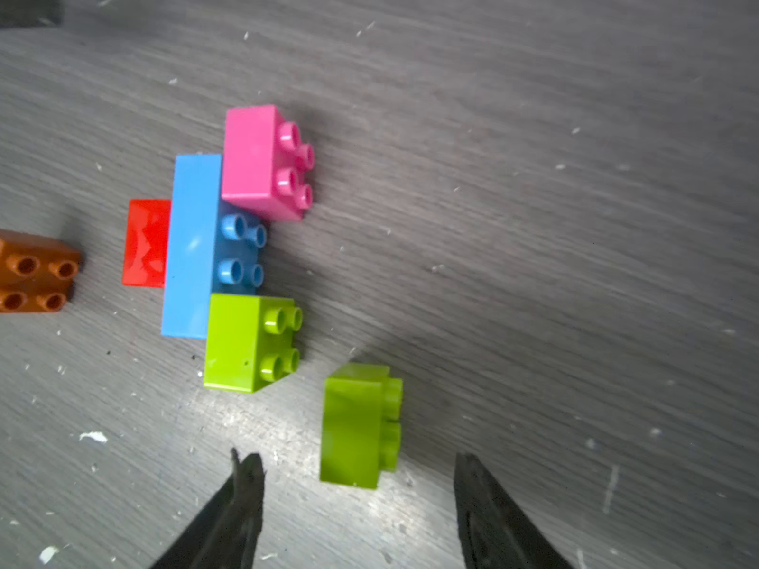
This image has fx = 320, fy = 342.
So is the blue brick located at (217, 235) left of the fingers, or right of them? left
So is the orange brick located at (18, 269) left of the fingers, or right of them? left
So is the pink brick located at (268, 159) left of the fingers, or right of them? left
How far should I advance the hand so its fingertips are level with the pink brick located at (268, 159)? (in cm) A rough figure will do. 5 centimetres
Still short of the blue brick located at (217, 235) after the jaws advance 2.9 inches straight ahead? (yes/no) no
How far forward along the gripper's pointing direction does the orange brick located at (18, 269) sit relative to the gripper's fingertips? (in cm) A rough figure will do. 6 centimetres
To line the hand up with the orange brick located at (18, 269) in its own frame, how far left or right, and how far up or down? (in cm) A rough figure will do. left by 16 centimetres and up by 3 centimetres
